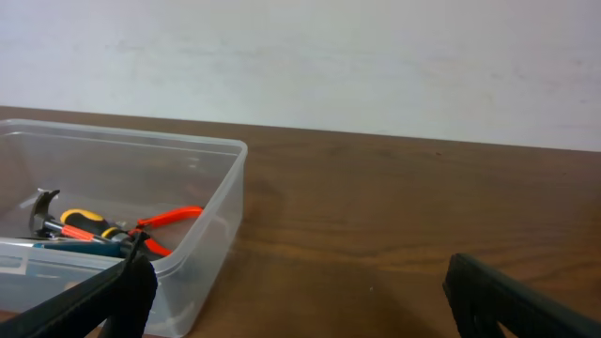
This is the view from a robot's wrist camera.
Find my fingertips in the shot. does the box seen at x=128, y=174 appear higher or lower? higher
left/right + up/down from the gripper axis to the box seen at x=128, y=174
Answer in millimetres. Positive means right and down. -209, 90
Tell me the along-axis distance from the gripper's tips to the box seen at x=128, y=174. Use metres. 0.260
